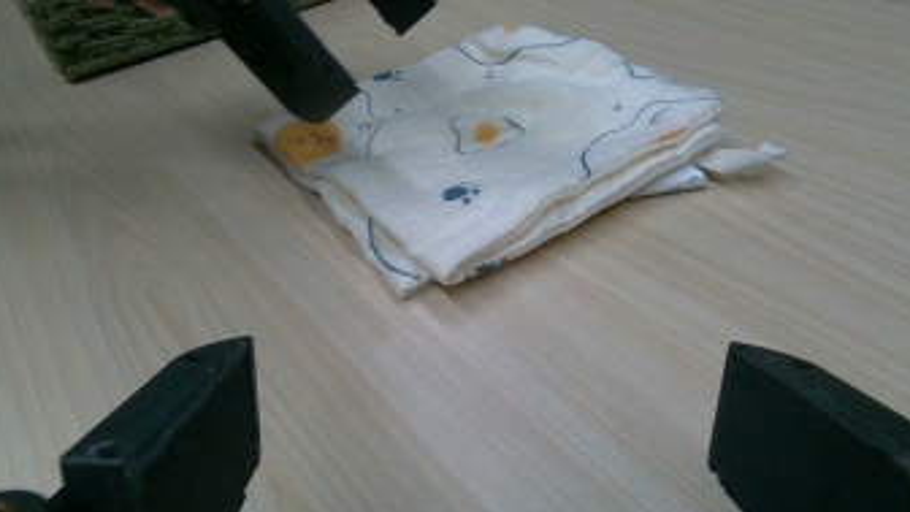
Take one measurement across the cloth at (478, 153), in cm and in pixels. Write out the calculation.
Physical size ≈ 15.5 cm
Endpoints: (333, 213), (664, 78)
Apparent size = √((664 - 333)² + (213 - 78)²) = 357 px
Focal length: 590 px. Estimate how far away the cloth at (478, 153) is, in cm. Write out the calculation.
Depth = focal length · physical size / apparent size = 590 · 15.5 / 357 = 25.6 cm
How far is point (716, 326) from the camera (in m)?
0.187
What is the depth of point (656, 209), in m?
0.228
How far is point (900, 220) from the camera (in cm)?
21.3
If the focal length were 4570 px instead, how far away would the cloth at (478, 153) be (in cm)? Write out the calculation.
Depth = focal length · physical size / apparent size = 4570 · 15.5 / 357 = 198.4 cm
